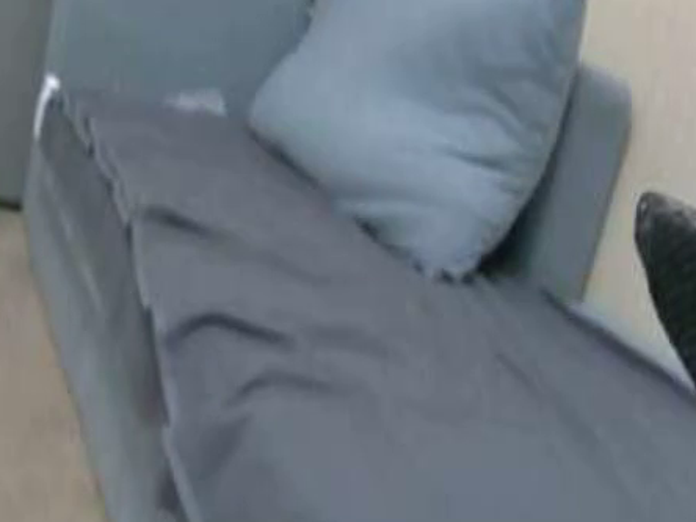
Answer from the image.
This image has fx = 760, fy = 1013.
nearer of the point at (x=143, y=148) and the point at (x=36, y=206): point at (x=143, y=148)
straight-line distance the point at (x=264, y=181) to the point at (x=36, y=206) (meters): 0.53
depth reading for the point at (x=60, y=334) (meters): 1.19
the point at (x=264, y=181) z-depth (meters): 1.17
